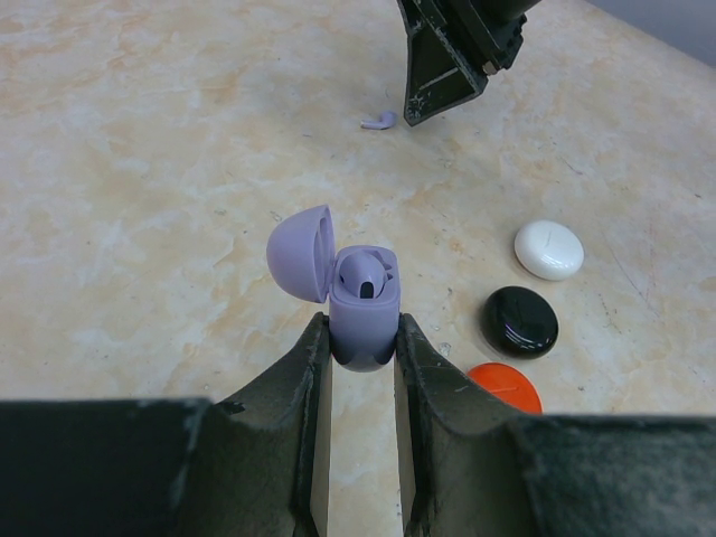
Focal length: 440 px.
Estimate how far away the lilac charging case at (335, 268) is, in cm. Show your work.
True size ≈ 4.6 cm
Opposite edges: (294, 215), (394, 344)
Size in the image = sqrt((394 - 294)^2 + (344 - 215)^2) = 163 px
Depth = focal length * true size / size in the image = 440 * 4.6 / 163 = 12.4 cm
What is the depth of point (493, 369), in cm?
24.9
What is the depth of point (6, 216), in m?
0.272
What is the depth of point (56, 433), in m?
0.033
